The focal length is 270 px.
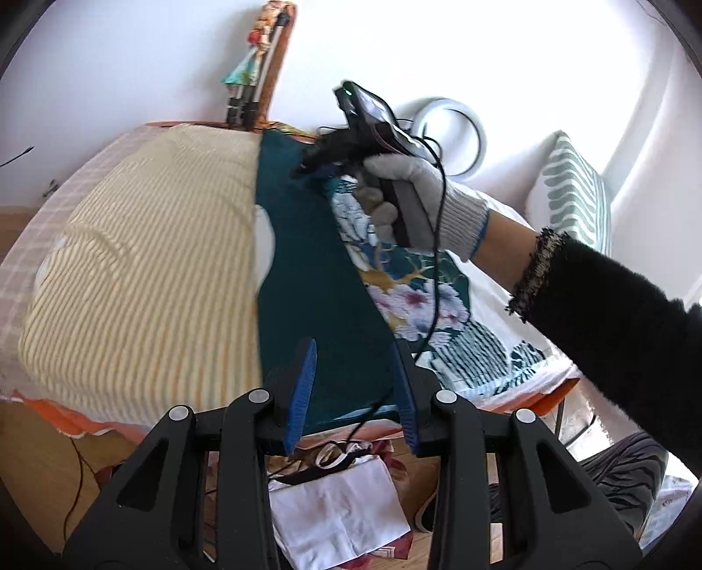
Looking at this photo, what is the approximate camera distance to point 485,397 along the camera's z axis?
24.8cm

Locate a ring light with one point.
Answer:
(456, 131)

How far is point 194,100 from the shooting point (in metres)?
0.475

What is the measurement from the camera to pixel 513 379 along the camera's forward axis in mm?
266

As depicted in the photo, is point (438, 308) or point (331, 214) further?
point (331, 214)

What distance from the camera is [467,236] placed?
243 millimetres

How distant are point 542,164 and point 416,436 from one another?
3.753 feet

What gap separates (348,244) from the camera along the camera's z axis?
32.8 centimetres

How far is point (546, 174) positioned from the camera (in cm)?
75.3

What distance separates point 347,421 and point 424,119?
0.705m

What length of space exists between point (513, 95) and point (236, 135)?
0.812 m

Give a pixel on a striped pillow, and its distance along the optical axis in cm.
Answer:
(570, 189), 69.2 cm

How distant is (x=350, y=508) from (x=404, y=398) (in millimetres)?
482

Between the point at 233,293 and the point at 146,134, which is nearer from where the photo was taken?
the point at 233,293

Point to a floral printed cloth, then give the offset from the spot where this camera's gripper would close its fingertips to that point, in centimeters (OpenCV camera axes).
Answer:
(421, 298), offset (8.1, -1.1, 17.4)

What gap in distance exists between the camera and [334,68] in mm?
506

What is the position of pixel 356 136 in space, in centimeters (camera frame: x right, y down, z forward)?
(0.4, -14.4, 25.0)

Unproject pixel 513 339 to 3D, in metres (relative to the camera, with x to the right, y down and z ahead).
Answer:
(0.216, 0.083, 0.309)

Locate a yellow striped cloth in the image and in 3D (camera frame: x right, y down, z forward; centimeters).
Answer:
(144, 272), at (-19.2, -0.5, 19.6)

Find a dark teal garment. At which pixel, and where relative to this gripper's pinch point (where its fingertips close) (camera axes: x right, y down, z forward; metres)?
[325,280], offset (-0.027, -0.032, 0.139)

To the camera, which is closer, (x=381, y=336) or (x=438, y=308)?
(x=381, y=336)

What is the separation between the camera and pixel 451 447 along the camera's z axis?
0.055m
